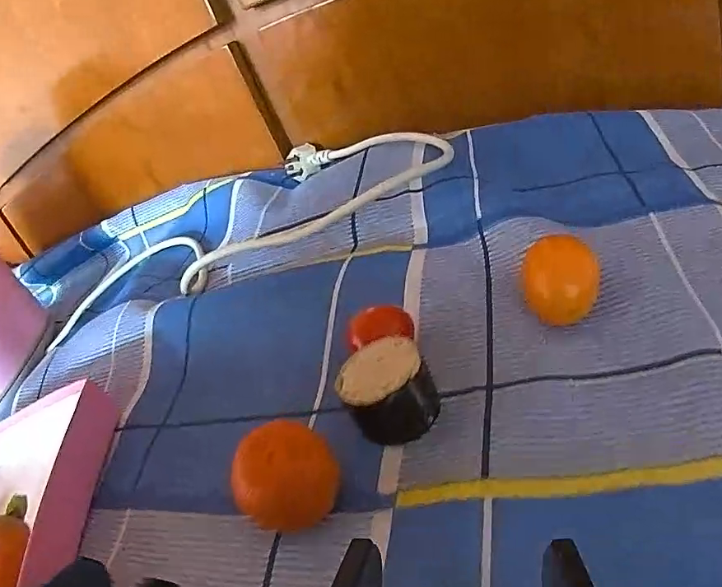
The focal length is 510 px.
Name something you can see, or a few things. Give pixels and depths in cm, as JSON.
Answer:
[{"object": "red tomato", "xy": [380, 327], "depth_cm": 20.6}, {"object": "smaller orange", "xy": [558, 277], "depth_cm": 18.6}, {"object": "pink-rimmed white tray", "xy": [59, 476], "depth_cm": 20.4}]

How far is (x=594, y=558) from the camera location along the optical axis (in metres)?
0.117

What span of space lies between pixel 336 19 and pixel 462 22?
0.315ft

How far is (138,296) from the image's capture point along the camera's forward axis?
13.76 inches

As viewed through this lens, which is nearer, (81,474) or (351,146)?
(81,474)

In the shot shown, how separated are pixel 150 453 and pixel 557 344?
200 mm

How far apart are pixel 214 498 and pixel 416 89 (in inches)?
13.09

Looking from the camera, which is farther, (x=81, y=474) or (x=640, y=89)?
(x=640, y=89)

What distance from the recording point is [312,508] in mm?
159

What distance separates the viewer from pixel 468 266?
0.246 meters

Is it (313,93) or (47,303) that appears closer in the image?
(313,93)

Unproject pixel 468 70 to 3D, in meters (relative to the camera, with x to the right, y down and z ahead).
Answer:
(0.075, -0.181, 0.371)

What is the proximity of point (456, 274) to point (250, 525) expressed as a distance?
14.9 centimetres

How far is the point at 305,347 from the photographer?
243mm

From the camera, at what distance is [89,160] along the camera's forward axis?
46.7cm

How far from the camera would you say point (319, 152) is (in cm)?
41.4

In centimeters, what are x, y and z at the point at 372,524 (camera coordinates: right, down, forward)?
(0.2, 7.7, 15.7)

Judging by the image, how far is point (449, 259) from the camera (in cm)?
25.6
